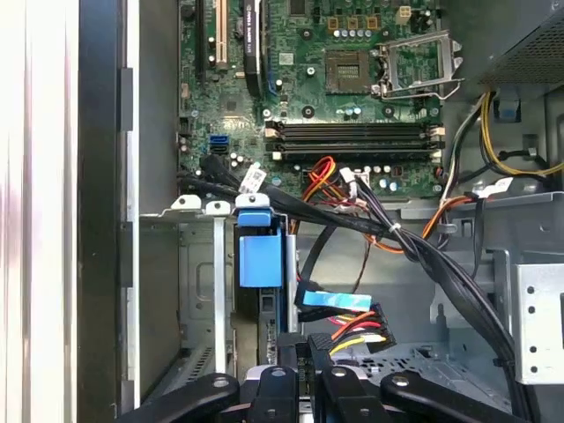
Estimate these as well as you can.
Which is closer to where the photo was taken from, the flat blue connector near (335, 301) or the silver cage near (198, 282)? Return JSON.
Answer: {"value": "flat blue connector"}
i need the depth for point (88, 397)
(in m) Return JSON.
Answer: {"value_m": 0.159}
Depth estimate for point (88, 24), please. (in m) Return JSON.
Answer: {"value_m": 0.166}
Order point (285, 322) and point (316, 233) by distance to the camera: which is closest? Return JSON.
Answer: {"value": "point (285, 322)"}
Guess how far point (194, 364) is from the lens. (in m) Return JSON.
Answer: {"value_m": 0.268}
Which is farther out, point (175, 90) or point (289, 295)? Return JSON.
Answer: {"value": "point (175, 90)"}
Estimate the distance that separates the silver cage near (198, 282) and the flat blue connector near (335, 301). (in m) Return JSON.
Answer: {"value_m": 0.194}
